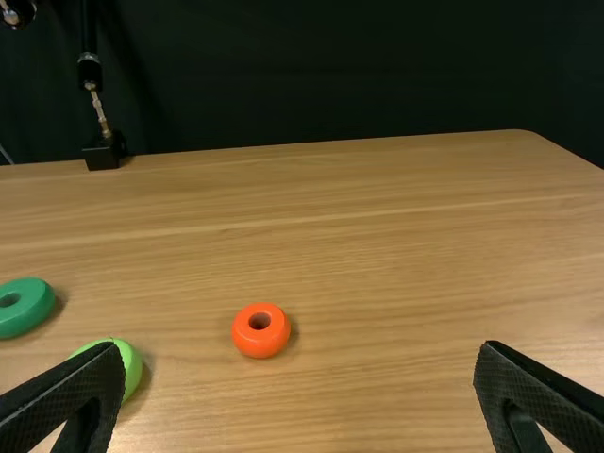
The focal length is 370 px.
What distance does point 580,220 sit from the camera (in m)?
0.404

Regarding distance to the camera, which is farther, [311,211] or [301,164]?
[301,164]

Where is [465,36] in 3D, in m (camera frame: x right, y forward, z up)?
(0.290, 0.618, 0.328)

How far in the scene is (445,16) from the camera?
60.0cm

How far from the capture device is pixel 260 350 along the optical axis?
25.8cm

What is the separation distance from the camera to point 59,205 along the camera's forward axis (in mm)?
467

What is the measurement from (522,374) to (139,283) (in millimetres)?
328

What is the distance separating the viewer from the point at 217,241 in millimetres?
392

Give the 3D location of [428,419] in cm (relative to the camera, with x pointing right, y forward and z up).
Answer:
(8.3, 22.7, -12.0)

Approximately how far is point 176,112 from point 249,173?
0.229 meters

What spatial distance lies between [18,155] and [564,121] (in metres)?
1.032

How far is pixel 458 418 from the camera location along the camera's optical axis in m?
0.227

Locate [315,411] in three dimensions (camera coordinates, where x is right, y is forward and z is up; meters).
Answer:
(0.013, 0.233, -0.118)

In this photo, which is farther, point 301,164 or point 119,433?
point 301,164

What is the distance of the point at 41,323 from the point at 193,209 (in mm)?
198

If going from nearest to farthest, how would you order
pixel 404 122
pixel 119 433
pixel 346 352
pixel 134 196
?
pixel 119 433
pixel 346 352
pixel 134 196
pixel 404 122

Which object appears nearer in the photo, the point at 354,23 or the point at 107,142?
the point at 107,142

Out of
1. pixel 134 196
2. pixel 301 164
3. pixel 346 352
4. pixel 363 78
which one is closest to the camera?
pixel 346 352

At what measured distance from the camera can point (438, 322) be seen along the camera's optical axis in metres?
0.291

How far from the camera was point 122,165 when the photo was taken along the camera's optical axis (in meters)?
0.562

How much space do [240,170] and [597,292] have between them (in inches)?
16.94

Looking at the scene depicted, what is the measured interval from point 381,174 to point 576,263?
9.75 inches

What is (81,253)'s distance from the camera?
382 millimetres
